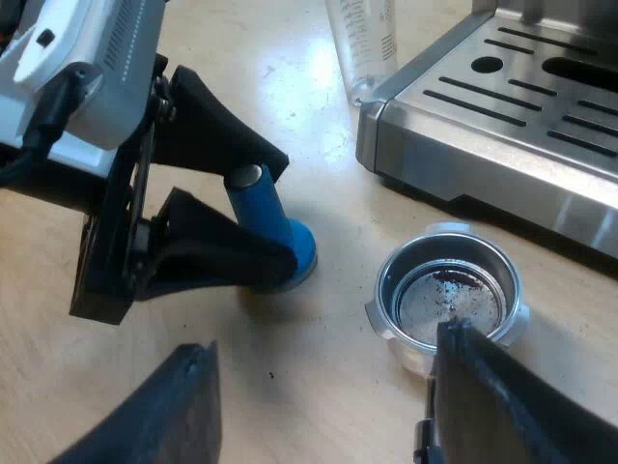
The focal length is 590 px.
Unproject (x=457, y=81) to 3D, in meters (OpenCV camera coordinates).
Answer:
(0.083, -0.096, 0.353)

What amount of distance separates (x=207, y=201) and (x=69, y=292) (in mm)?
106

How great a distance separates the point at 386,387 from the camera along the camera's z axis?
28.9cm

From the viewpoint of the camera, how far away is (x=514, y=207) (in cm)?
31.1

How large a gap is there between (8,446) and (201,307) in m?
0.12

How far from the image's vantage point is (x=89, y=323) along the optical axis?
0.35 m

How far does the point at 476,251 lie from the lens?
0.26 metres

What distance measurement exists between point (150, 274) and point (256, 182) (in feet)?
0.26

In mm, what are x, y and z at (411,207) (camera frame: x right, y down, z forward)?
(59, -22, 369)

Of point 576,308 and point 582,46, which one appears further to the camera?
point 582,46

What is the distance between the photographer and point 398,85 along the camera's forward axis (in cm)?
36.4

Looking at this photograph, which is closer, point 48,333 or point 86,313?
point 86,313

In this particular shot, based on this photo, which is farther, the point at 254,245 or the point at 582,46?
the point at 582,46

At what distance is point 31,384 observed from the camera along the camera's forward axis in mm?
331

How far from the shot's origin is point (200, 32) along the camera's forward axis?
58.9 cm

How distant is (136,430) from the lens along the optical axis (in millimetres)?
81

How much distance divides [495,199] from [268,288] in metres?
0.14
